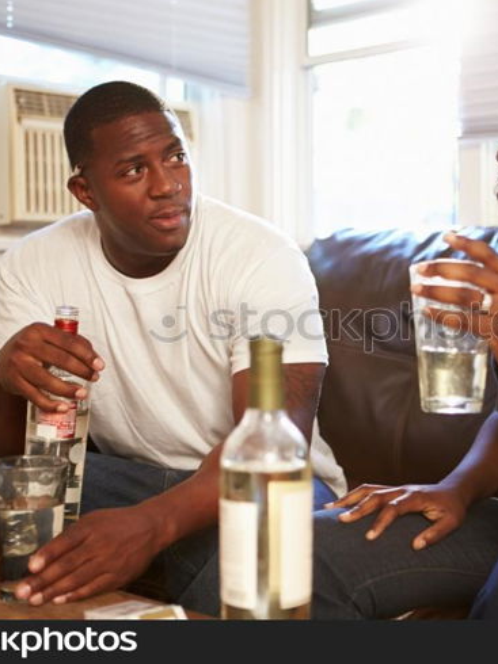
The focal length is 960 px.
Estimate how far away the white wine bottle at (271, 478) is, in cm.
79.8
